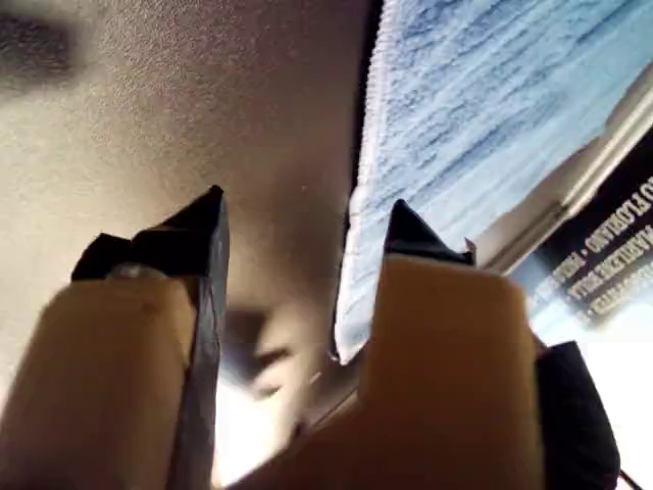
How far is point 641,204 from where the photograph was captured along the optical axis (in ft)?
2.47
